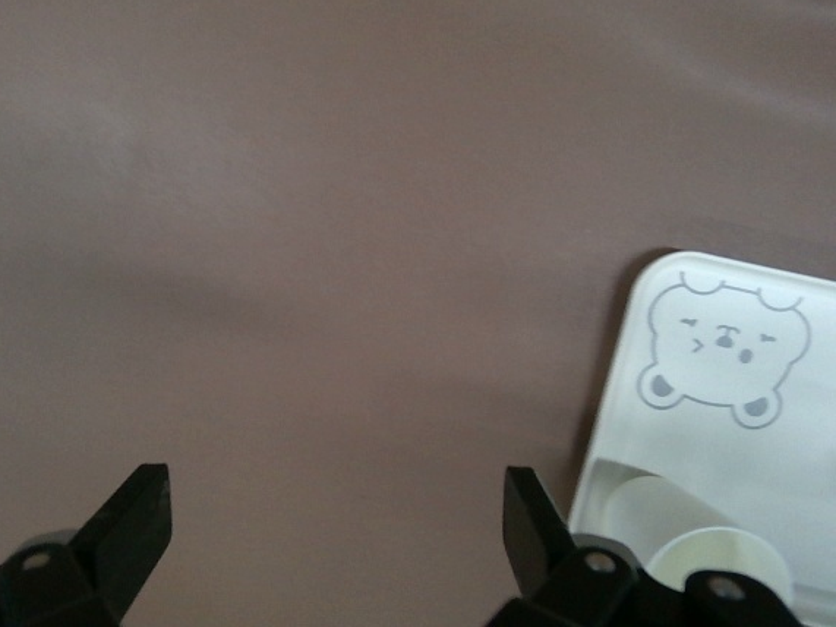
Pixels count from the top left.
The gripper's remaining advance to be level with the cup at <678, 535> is 12 cm.
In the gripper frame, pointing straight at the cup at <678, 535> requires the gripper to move down.
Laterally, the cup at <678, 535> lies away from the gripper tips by 17 cm to the right.
